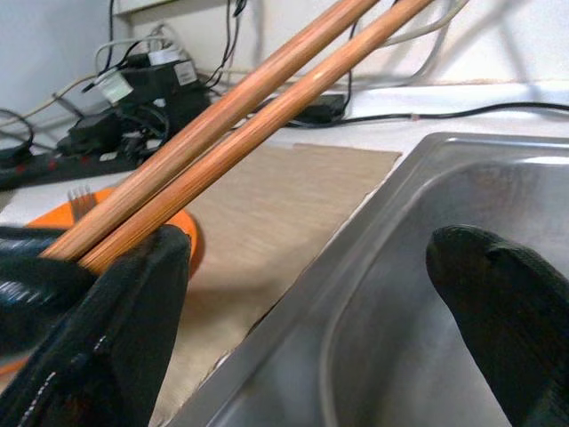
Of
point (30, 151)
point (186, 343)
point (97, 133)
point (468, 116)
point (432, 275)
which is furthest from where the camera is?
point (30, 151)

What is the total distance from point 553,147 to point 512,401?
1.134 feet

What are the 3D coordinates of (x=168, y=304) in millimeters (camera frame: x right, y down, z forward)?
(-26, 21, 79)

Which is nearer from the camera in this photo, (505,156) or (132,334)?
(132,334)

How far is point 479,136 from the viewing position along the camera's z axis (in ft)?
1.23

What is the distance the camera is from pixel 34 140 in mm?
653

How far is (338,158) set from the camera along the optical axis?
1.324ft

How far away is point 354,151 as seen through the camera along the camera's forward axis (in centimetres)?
41.1

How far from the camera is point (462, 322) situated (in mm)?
86

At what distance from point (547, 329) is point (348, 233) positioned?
21.6 centimetres

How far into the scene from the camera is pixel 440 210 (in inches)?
13.00

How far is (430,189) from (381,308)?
0.409ft

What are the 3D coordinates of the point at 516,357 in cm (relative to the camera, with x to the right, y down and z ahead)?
(4.5, 2.8, 6.8)

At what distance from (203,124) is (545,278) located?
7.3 cm

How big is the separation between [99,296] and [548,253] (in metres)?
0.41

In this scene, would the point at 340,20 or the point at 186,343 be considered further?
the point at 186,343

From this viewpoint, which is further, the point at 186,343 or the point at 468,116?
the point at 468,116

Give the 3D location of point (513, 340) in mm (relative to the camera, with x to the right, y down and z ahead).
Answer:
(45, 25, 68)

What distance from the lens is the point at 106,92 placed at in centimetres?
60.4

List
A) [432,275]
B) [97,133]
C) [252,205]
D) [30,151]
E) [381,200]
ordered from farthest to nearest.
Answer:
[30,151] → [97,133] → [252,205] → [381,200] → [432,275]

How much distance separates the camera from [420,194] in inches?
12.37

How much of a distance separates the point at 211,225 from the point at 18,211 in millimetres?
321

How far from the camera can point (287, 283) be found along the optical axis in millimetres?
240
